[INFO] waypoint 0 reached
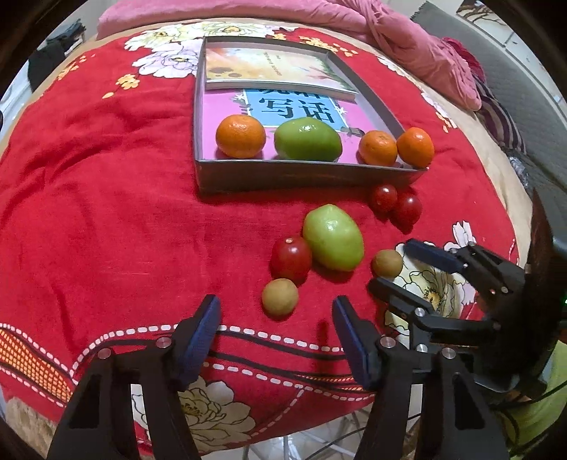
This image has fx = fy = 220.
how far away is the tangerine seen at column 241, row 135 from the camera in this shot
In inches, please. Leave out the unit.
5.7

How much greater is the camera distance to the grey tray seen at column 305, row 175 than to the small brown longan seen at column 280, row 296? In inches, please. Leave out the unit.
1.0

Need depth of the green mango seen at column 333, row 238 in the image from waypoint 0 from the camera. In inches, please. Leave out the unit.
5.5

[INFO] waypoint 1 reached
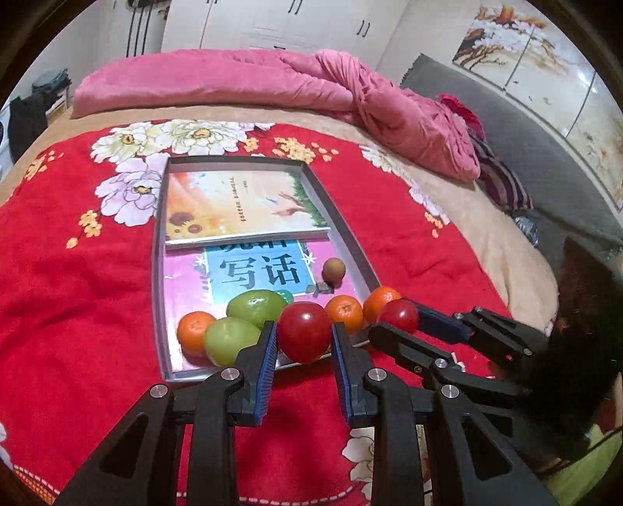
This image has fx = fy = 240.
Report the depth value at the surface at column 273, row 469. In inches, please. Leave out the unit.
5.7

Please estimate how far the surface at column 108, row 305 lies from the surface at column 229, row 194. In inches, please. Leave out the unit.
8.2

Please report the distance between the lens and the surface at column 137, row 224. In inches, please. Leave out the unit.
9.1

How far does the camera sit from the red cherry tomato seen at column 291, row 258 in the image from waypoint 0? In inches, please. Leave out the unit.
5.5

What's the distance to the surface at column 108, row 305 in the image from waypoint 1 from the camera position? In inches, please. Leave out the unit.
6.9

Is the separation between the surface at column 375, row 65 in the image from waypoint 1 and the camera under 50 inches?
no

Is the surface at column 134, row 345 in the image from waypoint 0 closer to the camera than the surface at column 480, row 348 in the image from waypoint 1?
yes

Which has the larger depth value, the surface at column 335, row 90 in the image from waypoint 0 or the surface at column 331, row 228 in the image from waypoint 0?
surface at column 335, row 90 in the image from waypoint 0

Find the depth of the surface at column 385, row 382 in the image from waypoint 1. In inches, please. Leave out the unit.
2.9

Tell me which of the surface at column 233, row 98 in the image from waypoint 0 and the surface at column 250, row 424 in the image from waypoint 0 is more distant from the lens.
surface at column 233, row 98 in the image from waypoint 0

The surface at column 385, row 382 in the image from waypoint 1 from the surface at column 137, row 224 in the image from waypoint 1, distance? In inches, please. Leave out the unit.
11.5

